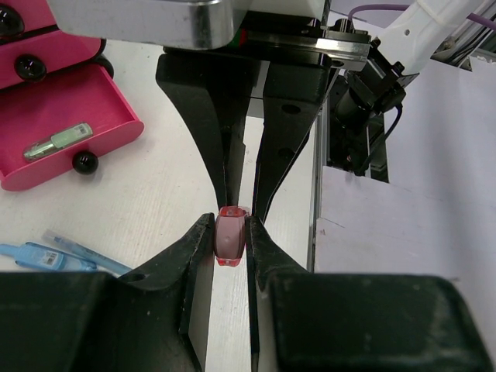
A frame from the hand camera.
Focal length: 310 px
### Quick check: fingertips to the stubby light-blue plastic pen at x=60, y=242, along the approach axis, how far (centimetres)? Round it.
9

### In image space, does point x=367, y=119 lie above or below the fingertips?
Above

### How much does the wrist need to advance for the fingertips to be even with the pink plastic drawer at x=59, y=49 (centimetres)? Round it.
27

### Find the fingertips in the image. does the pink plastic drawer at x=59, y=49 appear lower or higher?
Higher

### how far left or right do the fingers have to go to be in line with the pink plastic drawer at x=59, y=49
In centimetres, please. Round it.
21 to the left

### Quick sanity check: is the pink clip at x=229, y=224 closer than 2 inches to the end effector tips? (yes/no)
Yes

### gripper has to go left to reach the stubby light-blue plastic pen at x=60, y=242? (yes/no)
Yes

